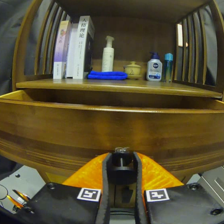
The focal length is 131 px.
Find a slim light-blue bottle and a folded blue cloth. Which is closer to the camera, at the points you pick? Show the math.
Slim light-blue bottle: at (168, 67), depth ≈ 50.9 cm
Folded blue cloth: at (107, 75), depth ≈ 43.2 cm
Compare the depths: 43.2 < 50.9
Closer to the camera: folded blue cloth
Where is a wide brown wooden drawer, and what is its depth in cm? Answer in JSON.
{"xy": [118, 130], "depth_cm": 14.7}
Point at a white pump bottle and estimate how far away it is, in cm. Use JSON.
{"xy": [107, 54], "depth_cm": 46.3}
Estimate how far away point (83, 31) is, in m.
0.36
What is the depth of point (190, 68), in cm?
44.4
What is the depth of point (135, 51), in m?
0.57
